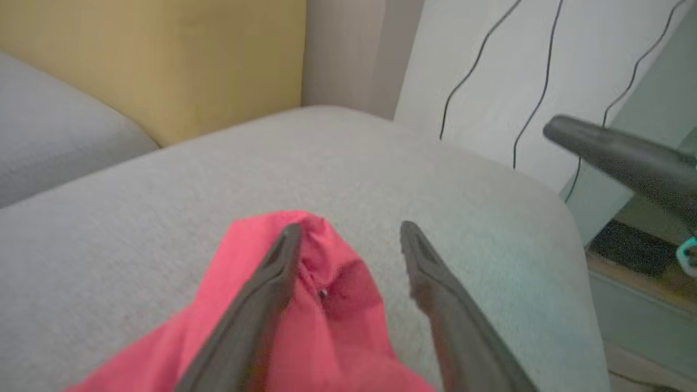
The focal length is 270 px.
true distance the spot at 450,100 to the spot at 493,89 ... 96 mm
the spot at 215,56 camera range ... 415 mm
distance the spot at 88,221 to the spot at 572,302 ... 402 mm
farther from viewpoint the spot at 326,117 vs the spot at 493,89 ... the spot at 493,89
